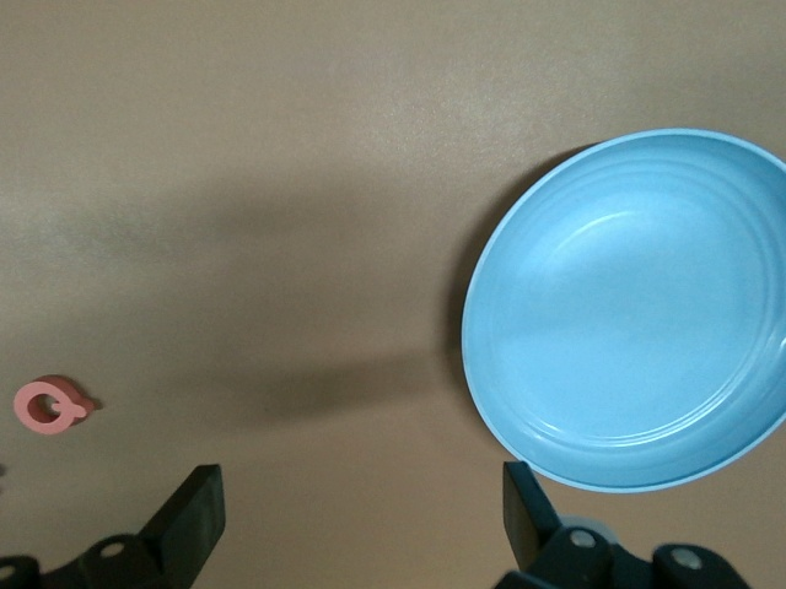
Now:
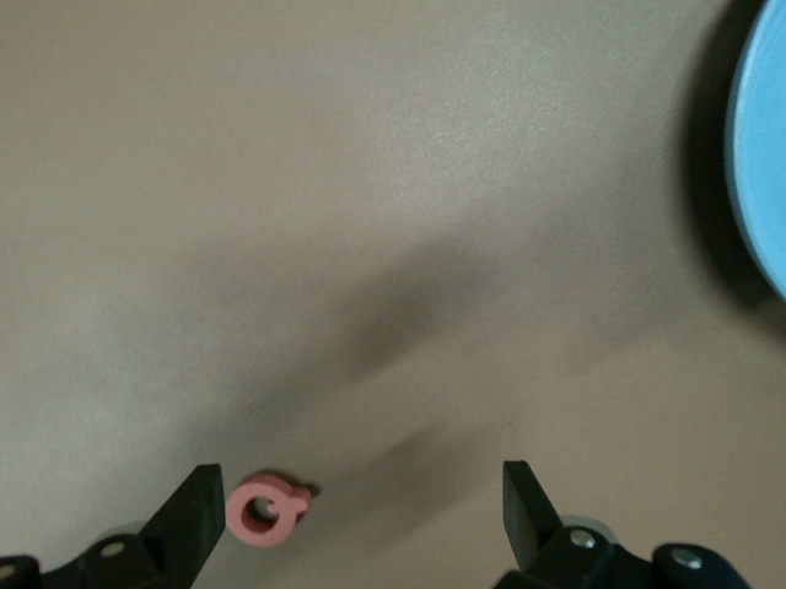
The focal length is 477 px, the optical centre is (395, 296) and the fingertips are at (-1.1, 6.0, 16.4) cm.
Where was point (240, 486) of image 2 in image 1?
[35, 381]
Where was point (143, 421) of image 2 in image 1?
out of view
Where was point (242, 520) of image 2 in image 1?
[28, 408]
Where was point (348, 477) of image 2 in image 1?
[128, 403]
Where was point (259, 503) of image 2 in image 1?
[47, 400]
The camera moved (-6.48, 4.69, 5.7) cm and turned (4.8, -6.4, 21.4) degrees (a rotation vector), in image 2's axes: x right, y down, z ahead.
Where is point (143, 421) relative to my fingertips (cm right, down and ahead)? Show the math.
In image 1: out of view, so can't triangulate
Depth ≈ 21.7 cm
Right of the camera ≈ -11.6 cm
Down from the camera ≈ 5.8 cm
From the fingertips = (right, down, depth) − fingertips = (-11.6, 5.8, 21.7) − (-1.1, 6.0, 16.4) = (-10.5, -0.2, 5.3) cm
If I closed now, would that point be between the fingertips? no
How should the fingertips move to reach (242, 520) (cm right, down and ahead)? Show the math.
In image 1: (28, 408)
Lens distortion: small
Without the rotation = (28, 408) rotated by (-4.8, 6.4, -21.4) degrees = (164, 554)
Parallax in x = 164 − 242 = -78 px
Pixels from centre = 164 − 395 = -231 px
Depth = (focal length × move right − pixels from centre × move ahead) / parallax = (477 × (-6.48) − (-231) × 5.7) / (-78) = (-3090.96 − (-1316.7)) / (-78) = -1774.26 / (-78) = 22.7 cm
Right of the camera ≈ -7.4 cm
Down from the camera ≈ 10.8 cm
From the fingertips = (right, down, depth) − fingertips = (-7.4, 10.8, 22.7) − (-1.1, 6.0, 16.4) = (-6.3, 4.8, 6.3) cm
If I closed now, would that point be between the fingertips? no
